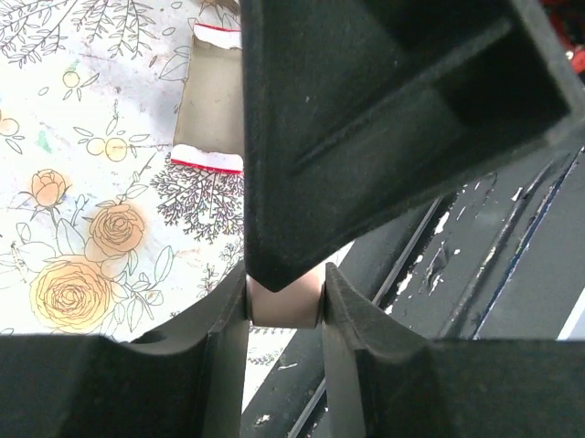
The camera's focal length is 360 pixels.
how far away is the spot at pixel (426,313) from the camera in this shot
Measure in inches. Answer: I'd estimate 8.9 inches.
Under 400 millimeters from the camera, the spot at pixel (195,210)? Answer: yes
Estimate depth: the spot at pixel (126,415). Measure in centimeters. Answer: It's 4.1 centimeters away.
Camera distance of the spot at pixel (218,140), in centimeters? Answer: About 19.8 centimeters.
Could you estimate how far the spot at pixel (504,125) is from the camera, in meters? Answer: About 0.063 meters from the camera.
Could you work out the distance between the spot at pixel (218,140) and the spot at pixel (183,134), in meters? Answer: Estimated: 0.019 meters.
